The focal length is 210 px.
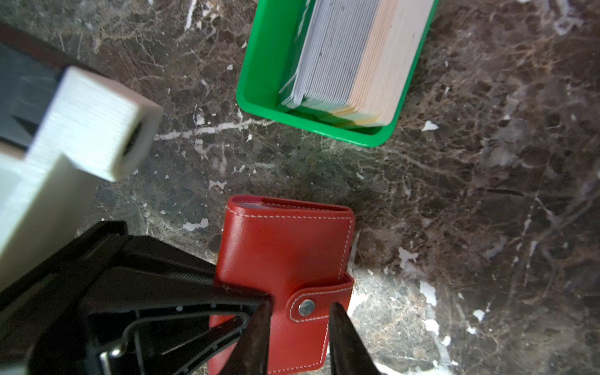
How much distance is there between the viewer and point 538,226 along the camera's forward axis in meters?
0.12

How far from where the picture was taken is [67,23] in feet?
0.83

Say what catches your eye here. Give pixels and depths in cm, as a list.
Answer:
- green tray (259, 74): 13.7 cm
- credit cards (354, 55): 10.4 cm

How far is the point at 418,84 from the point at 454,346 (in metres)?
0.16

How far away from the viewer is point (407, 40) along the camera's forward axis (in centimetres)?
9.6

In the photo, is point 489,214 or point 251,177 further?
point 251,177

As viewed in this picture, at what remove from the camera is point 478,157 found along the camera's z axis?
0.12 metres

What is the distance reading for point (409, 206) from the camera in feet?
0.45

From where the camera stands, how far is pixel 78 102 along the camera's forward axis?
0.07 meters

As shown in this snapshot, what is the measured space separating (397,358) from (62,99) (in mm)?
209

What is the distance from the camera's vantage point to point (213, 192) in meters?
0.19

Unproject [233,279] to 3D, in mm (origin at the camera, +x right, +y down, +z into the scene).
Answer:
(-33, 41, 109)

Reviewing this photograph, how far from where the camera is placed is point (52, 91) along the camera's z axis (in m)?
0.06

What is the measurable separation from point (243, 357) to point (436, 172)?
0.454ft

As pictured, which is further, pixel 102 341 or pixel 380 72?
pixel 380 72

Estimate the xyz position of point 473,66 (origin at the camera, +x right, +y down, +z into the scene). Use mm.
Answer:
(104, -72, 125)

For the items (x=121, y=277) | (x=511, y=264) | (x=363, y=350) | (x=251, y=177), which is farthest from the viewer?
(x=251, y=177)

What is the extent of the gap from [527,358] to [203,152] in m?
0.26
